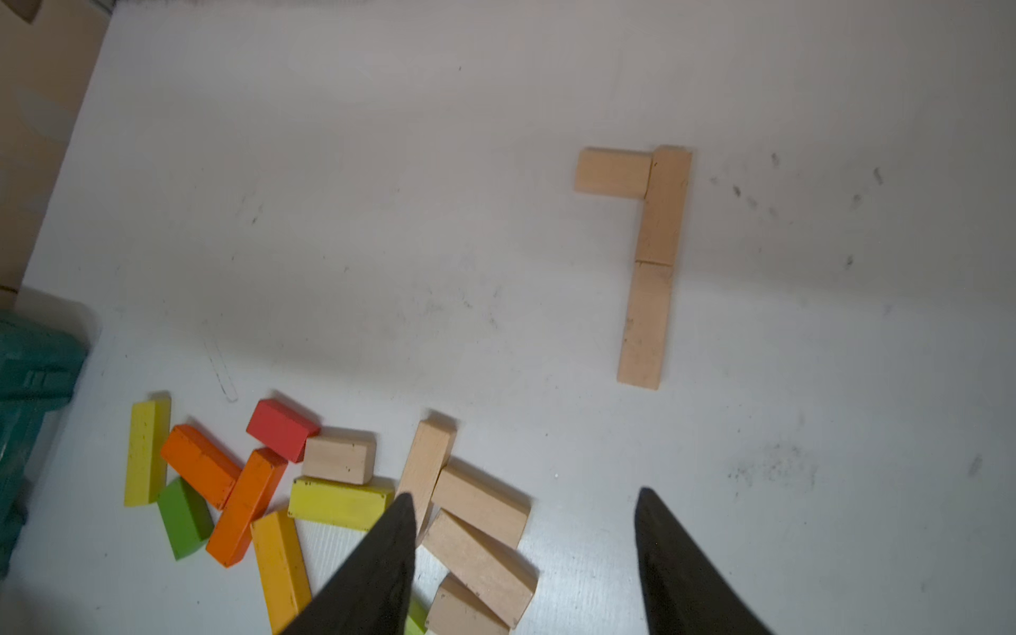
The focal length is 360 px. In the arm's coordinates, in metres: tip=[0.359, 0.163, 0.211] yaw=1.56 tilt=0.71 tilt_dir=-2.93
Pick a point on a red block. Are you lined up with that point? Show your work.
Red block: pixel (277, 426)
Spot straight below the gripper: (562, 438)
Error right in the image ≈ -0.253 m
Error up in the image ≈ 0.003 m
Image right, in the arm's axes = (cos(yaw), sin(yaw)) = (cos(1.56), sin(1.56)) = (0.011, 1.000)
Image up, in the arm's axes = (-sin(yaw), cos(yaw)) = (-1.000, 0.011)
Move = error right * image right + error up * image up = -0.253 * (0.011, 1.000) + 0.003 * (-1.000, 0.011) = (-0.006, -0.253) m
Goal = tip + move = (0.359, 0.163) + (-0.006, -0.253) = (0.353, -0.090) m
Length of the move = sqrt((-0.006)^2 + (-0.253)^2) = 0.253 m
Lined up (within 0.02 m)? 0.253 >= 0.02, so no
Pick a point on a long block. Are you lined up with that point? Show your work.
Long block: pixel (259, 479)
Spot straight below the gripper: (562, 438)
Error right in the image ≈ -0.267 m
Error up in the image ≈ -0.039 m
Image right, in the arm's axes = (cos(yaw), sin(yaw)) = (cos(1.56), sin(1.56)) = (0.011, 1.000)
Image up, in the arm's axes = (-sin(yaw), cos(yaw)) = (-1.000, 0.011)
Move = error right * image right + error up * image up = -0.267 * (0.011, 1.000) + (-0.039) * (-1.000, 0.011) = (0.036, -0.267) m
Goal = tip + move = (0.359, 0.163) + (0.036, -0.267) = (0.395, -0.104) m
Length of the move = sqrt(0.036^2 + (-0.267)^2) = 0.269 m
Lined up (within 0.02 m)? 0.269 >= 0.02, so no
